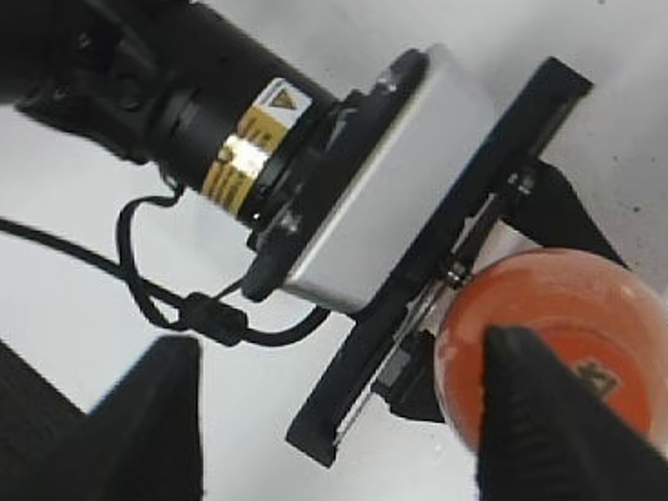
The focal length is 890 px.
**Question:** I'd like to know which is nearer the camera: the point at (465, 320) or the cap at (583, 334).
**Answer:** cap at (583, 334)

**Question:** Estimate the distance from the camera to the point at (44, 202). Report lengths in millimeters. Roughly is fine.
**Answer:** 453

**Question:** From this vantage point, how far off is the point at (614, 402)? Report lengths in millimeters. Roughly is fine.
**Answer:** 155

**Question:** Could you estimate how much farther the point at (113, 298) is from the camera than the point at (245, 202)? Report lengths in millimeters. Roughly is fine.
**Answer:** 158

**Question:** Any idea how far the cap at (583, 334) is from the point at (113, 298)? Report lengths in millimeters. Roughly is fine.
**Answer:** 319

